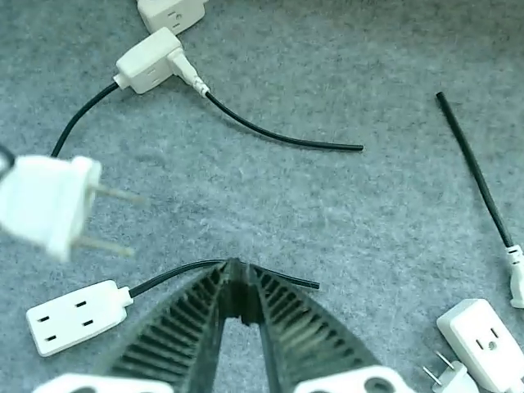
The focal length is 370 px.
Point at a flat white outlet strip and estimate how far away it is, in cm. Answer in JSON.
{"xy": [76, 318], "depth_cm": 22.1}
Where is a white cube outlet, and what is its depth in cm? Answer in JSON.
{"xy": [483, 332], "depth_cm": 22.1}
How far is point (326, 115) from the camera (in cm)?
29.0
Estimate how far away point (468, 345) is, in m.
0.219
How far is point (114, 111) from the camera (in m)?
0.287
